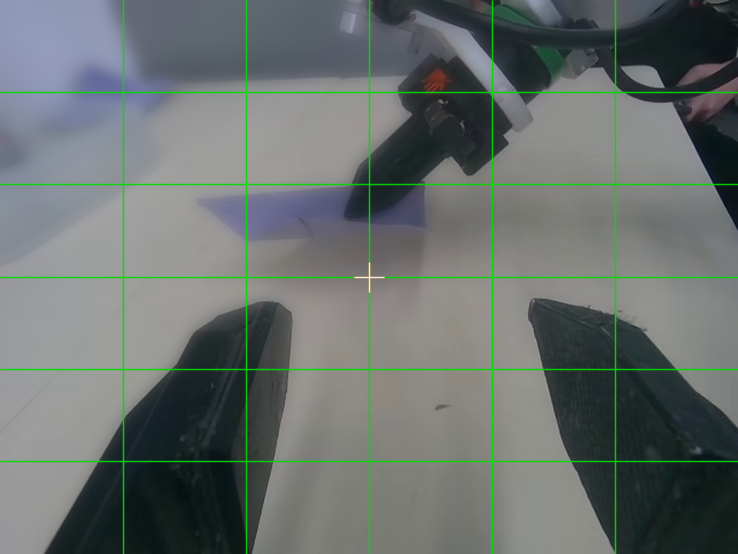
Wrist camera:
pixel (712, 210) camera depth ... 30.7 cm
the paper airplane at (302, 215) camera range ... 26.8 cm
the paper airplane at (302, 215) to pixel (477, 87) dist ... 12.0 cm
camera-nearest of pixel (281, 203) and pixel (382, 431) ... pixel (382, 431)
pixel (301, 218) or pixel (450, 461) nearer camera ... pixel (450, 461)
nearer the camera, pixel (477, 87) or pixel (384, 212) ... pixel (477, 87)
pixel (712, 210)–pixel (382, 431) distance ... 27.5 cm
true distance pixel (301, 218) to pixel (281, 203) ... 1.6 cm
